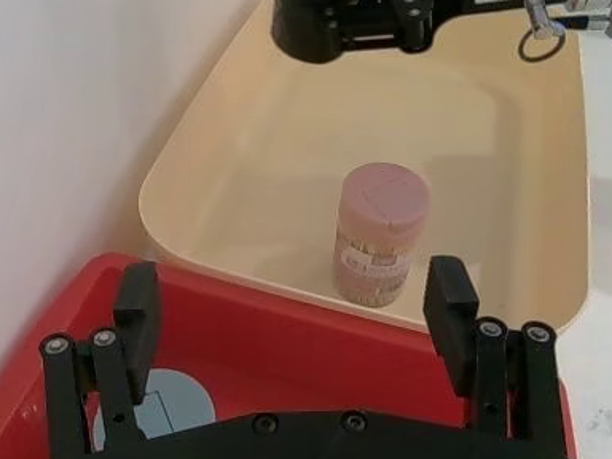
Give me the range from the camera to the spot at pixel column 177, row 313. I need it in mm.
319mm
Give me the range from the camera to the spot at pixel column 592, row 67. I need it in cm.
64.9cm
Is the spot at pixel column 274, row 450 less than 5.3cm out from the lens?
No
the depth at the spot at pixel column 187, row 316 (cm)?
31.9cm
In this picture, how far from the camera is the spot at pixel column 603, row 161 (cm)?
53.7cm
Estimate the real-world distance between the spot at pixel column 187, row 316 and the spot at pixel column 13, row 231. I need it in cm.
9.5cm
